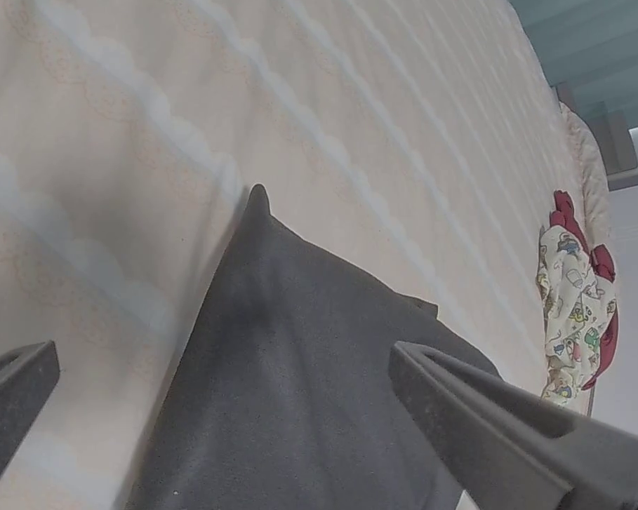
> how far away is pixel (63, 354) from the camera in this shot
119 millimetres
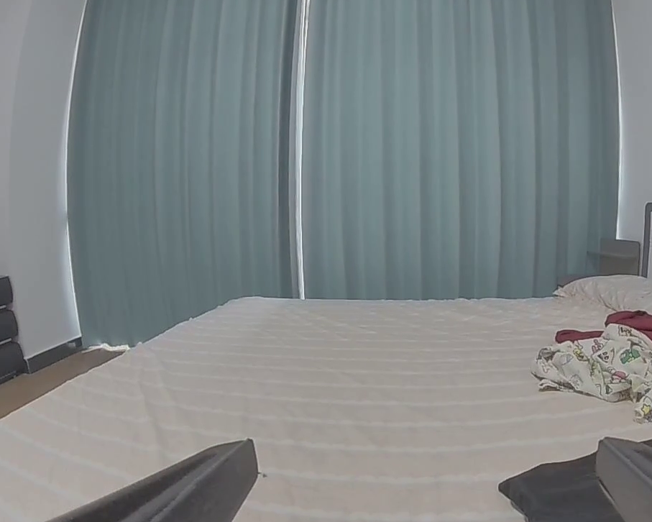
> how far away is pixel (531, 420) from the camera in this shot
574 millimetres
